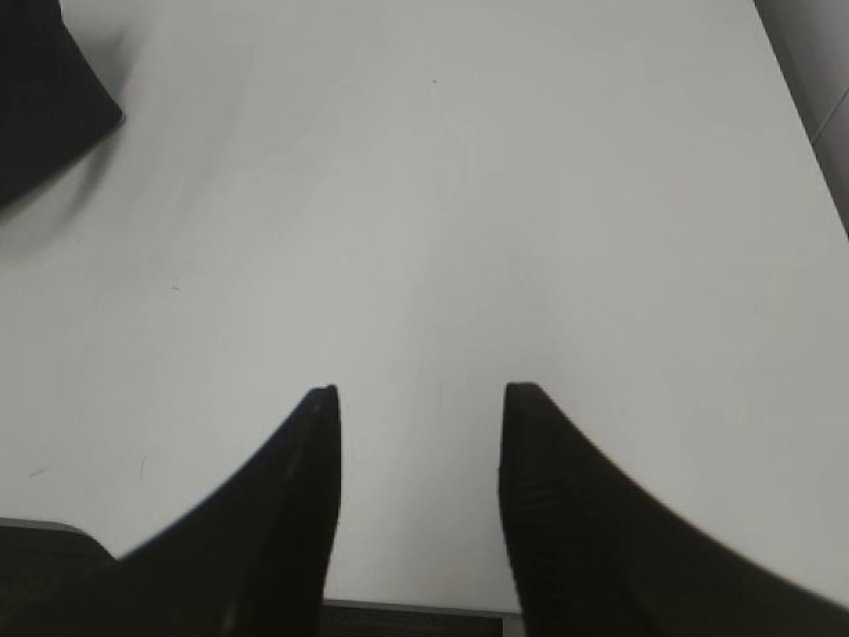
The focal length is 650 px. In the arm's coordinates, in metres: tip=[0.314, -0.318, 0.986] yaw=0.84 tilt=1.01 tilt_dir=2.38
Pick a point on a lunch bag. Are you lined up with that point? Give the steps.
Lunch bag: pixel (47, 94)
Where the gripper would land if it went straight down: (392, 607)
Gap right in the picture ≈ -0.218 m
Gap up in the picture ≈ 0.285 m
Picture right, in the arm's axes = (cos(yaw), sin(yaw)) = (cos(0.84), sin(0.84)) = (0.667, 0.745)
Picture up, in the arm's axes = (-sin(yaw), cos(yaw)) = (-0.745, 0.667)
Move = gap right × picture right + gap up × picture up = -0.218 × (0.667, 0.745) + 0.285 × (-0.745, 0.667) = (-0.358, 0.028) m
Target = tip + move = (0.314, -0.318) + (-0.358, 0.028) = (-0.044, -0.290) m
Length of the move = √((-0.358)² + 0.028²) = 0.359 m
Lined up (within 0.02 m)? 0.359 ≥ 0.02, so no
